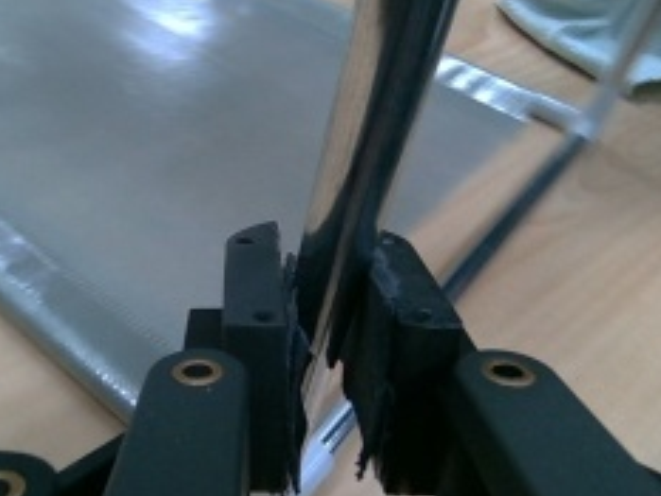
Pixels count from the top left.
Query: I'd like to know how much farther point (182, 72) is than point (35, 392) from where the camera is. Report lengths in centimeters. No need to be exact.
Result: about 14cm
Query: I want to know how far point (548, 196) is from point (574, 29). Report lengths in centimeters. No need to be exact.
Result: about 17cm
Query: Distance of point (290, 154) from the lens, in centimeters? No need to be exact.
Result: about 26cm
Query: Next, the distance between point (290, 154) and point (35, 392). Report lengths in centimeters. No need to be exact.
Result: about 15cm
Query: Is point (548, 196) set back farther from the camera than point (574, 29)?
Result: no
Query: distance from camera to point (486, 177), in centimeters? No need to be exact.
Result: about 28cm
Query: For this image, determine the depth of point (100, 423). Report lengths in centimeters. No need to be exact.
Result: about 15cm
